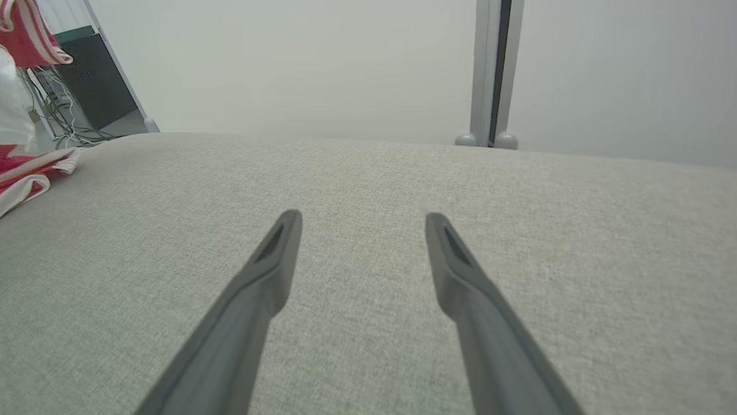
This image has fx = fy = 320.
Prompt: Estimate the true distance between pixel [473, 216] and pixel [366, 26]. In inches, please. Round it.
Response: 19in

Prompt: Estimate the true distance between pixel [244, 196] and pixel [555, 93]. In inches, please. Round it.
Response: 20in

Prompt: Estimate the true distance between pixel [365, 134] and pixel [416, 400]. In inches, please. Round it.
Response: 24in

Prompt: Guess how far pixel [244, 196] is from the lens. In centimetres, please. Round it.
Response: 28cm

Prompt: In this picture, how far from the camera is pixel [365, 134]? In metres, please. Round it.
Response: 0.68m

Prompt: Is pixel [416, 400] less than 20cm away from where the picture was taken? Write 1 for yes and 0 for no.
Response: 1

